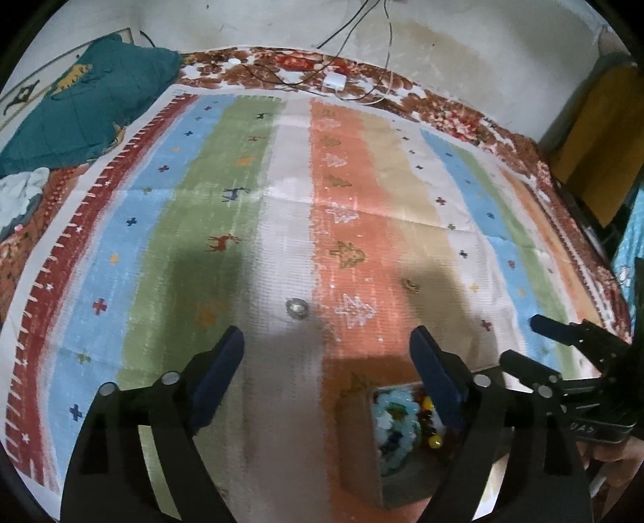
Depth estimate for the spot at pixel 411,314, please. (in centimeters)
25.8 centimeters
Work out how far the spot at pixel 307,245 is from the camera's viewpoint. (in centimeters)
27.6 centimeters
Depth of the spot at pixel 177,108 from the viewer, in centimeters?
40.3 centimeters
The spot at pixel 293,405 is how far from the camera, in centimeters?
17.9 centimeters
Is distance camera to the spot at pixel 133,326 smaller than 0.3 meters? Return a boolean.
true
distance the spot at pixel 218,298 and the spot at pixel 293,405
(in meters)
0.117 meters
